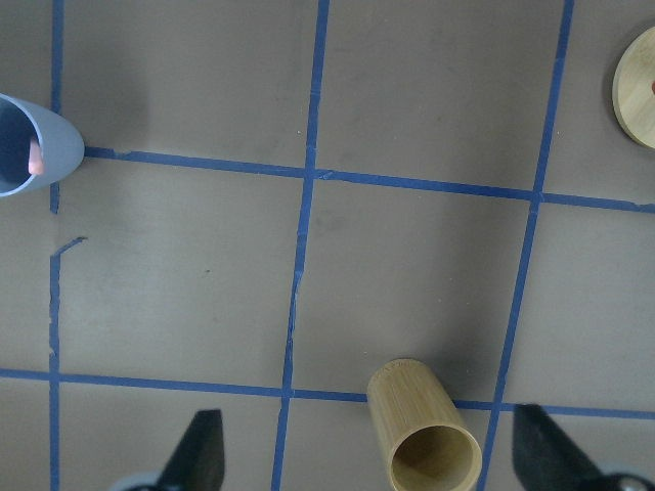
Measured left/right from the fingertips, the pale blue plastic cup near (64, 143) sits 23.7 centimeters left.
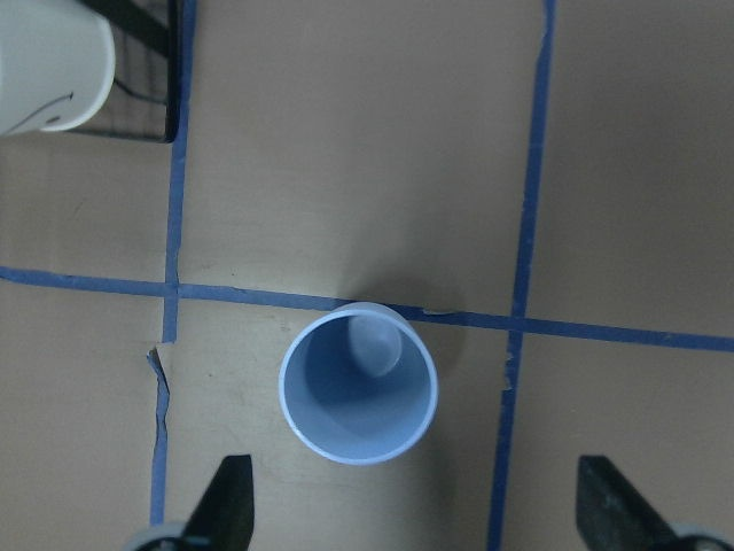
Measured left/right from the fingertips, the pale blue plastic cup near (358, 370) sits 2.2 centimeters left.
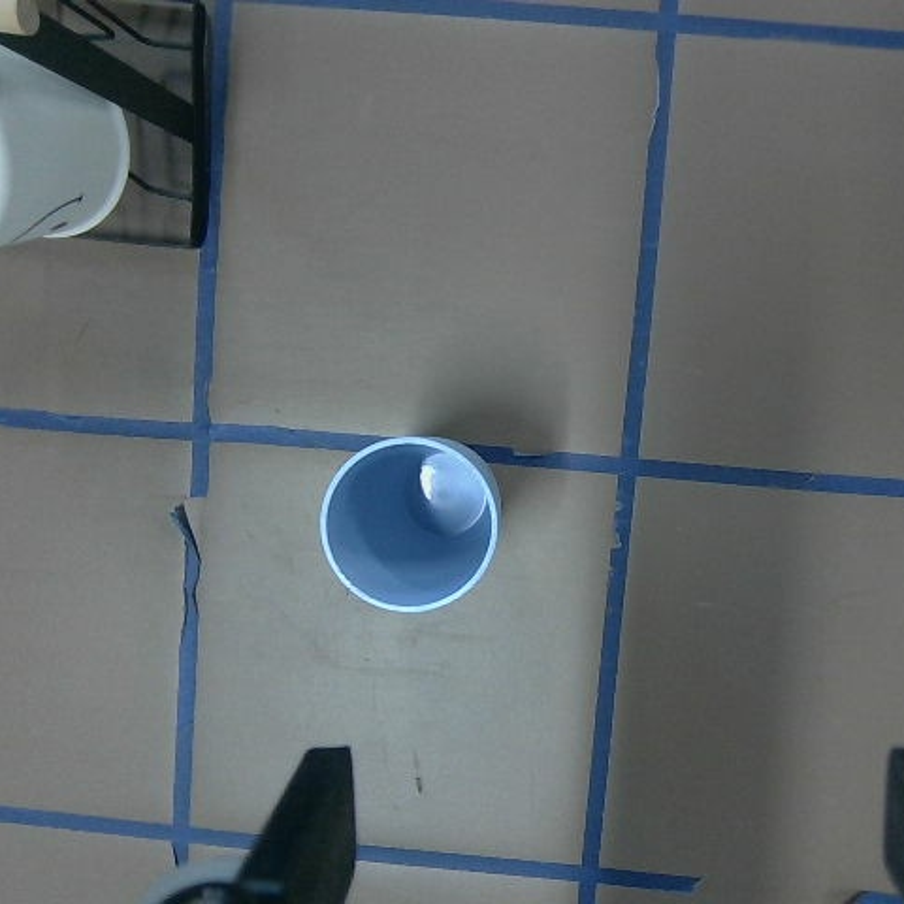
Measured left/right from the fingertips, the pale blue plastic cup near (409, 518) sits 9.0 centimeters left.
